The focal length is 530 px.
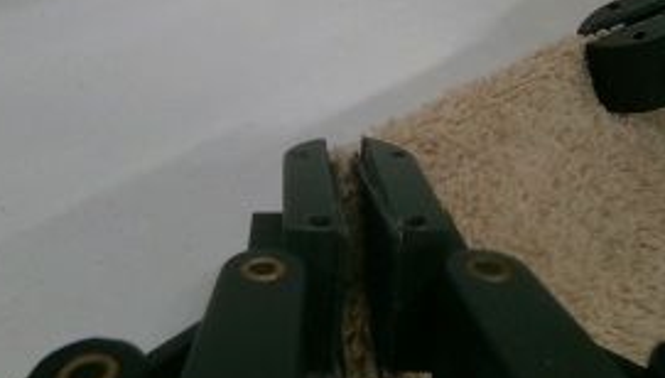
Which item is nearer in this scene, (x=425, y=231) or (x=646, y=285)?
(x=425, y=231)

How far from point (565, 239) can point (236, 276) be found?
0.09m

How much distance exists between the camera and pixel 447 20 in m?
0.18

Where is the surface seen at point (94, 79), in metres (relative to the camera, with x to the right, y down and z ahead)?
(-0.060, -0.027, 0.128)

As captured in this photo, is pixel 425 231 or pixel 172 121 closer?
pixel 425 231

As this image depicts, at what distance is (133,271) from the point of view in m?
0.11

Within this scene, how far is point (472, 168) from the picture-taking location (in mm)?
134

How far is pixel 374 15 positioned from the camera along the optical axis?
0.548 ft

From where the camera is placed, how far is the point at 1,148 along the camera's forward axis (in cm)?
11.4

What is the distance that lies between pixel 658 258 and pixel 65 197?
14.1 centimetres

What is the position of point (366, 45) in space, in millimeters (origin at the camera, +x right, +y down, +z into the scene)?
(10, -44, 161)

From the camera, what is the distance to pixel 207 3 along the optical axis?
5.86 inches

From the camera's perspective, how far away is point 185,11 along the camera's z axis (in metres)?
0.14

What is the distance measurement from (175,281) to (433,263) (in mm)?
61

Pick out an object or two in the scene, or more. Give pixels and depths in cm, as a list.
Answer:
- beige towel (555, 192): 13.7 cm

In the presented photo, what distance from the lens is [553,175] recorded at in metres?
0.14

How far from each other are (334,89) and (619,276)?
8.4cm

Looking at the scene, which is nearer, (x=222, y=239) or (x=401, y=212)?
(x=401, y=212)
